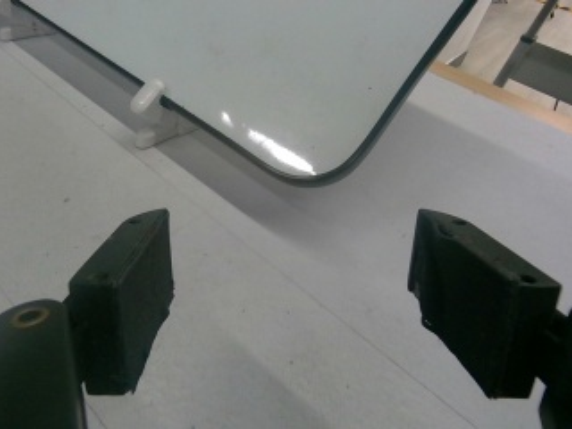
Which is closer to the camera if you compare the surface at [272, 83] and the surface at [9, 336]? Reply in plain English.
From the camera's viewpoint, the closer of the surface at [272, 83] and the surface at [9, 336] is the surface at [9, 336].
Which is closer to the camera if you compare the surface at [13, 281] and the surface at [460, 311]? Reply in plain English.
From the camera's viewpoint, the closer of the surface at [13, 281] and the surface at [460, 311] is the surface at [460, 311].
So how far away from us is the surface at [233, 265] in this picture in millimeters? Reply in plain English.
The z-distance from the camera to the surface at [233, 265] is 182 millimetres.
depth of the surface at [415, 385]
Use millimeters. Reply in plain English.
The z-distance from the camera to the surface at [415, 385] is 161 millimetres.
